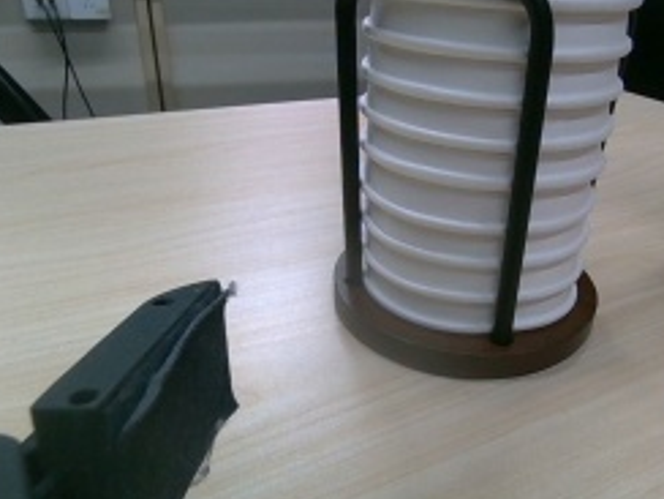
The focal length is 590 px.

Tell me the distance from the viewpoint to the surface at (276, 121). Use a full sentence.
From the viewpoint of this photo, the surface at (276, 121) is 482 mm away.
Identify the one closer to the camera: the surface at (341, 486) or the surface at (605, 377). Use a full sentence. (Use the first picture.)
Comparing the surface at (341, 486) with the surface at (605, 377), the nearer to the camera is the surface at (341, 486).
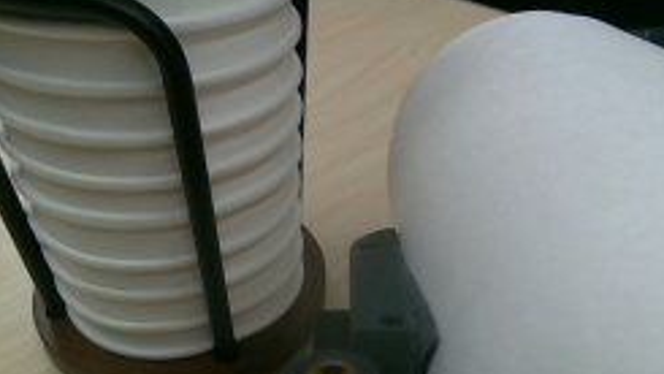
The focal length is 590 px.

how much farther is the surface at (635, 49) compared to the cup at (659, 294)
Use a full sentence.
The distance from the camera to the surface at (635, 49) minus the distance to the cup at (659, 294) comes out to 40 mm.
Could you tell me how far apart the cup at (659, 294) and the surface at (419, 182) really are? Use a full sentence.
In the real scene, the cup at (659, 294) and the surface at (419, 182) are separated by 54 mm, point to point.
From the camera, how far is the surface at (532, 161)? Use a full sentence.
The camera's distance to the surface at (532, 161) comes out to 82 mm.
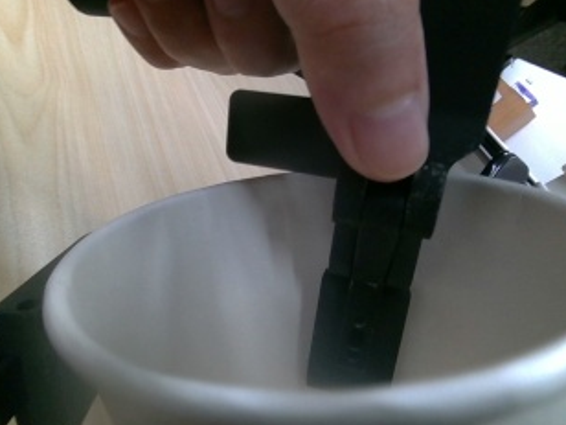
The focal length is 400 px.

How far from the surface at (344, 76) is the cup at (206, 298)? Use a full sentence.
From the cup at (206, 298) to the surface at (344, 76) it is 62 mm.
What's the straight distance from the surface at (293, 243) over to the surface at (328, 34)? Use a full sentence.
Between the surface at (293, 243) and the surface at (328, 34), the distance is 62 mm.
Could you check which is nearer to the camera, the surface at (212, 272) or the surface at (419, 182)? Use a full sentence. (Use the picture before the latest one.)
Checking the surface at (212, 272) against the surface at (419, 182), the one with less depth is the surface at (419, 182).
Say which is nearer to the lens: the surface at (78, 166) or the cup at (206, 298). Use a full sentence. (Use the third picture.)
Of the surface at (78, 166) and the cup at (206, 298), the lower depth value goes to the cup at (206, 298).
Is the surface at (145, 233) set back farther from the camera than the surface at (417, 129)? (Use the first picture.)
yes
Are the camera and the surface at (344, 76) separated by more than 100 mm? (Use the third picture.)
no
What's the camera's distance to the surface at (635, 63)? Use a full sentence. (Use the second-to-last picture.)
The surface at (635, 63) has a depth from the camera of 91 mm.
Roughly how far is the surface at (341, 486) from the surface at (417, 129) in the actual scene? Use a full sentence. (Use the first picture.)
Taking depth into account, the surface at (341, 486) and the surface at (417, 129) are 106 mm apart.
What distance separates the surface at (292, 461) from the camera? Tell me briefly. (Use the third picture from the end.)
The depth at the surface at (292, 461) is 170 mm.
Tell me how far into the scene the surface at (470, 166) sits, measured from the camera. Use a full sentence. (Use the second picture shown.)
From where the picture was taken, the surface at (470, 166) is about 92 mm away.
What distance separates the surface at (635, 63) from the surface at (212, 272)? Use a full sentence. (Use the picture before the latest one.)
The distance from the surface at (635, 63) to the surface at (212, 272) is 119 mm.
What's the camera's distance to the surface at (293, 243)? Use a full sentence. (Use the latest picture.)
The surface at (293, 243) appears at a camera distance of 112 mm.
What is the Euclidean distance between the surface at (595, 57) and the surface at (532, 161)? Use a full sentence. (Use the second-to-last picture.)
The distance from the surface at (595, 57) to the surface at (532, 161) is 26 mm.
